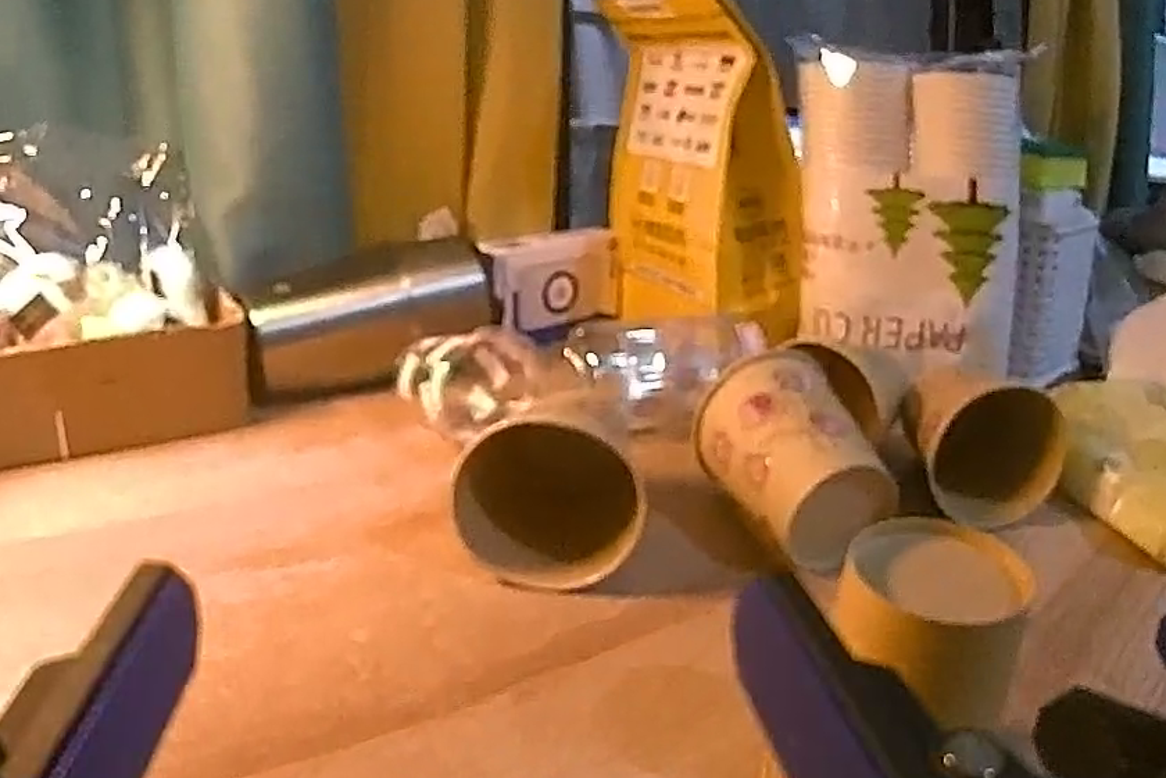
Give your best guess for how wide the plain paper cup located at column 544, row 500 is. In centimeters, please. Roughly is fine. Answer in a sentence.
To fit around the plain paper cup located at column 544, row 500, the fingers should spread 8 centimeters.
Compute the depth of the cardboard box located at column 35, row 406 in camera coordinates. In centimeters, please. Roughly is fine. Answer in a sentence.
Measured from the camera, the cardboard box located at column 35, row 406 is 42 centimeters away.
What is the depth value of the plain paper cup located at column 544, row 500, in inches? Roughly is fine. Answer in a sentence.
The distance from the camera to the plain paper cup located at column 544, row 500 is 15 inches.
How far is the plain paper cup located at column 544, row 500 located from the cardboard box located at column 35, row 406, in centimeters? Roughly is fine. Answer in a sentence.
Measured in 3D, the distance from the plain paper cup located at column 544, row 500 to the cardboard box located at column 35, row 406 is 27 centimeters.
